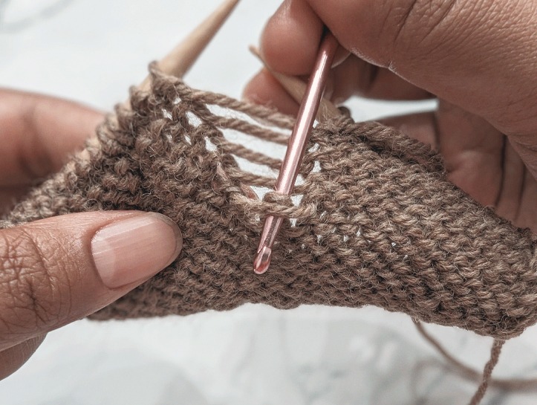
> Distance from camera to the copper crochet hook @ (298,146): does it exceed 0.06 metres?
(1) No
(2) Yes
2
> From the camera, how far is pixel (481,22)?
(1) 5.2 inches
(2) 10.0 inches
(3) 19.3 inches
1
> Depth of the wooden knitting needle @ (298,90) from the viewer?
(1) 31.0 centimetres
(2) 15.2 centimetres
2
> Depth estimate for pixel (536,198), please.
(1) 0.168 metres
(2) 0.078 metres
1
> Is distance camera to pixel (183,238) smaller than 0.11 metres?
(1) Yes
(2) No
2
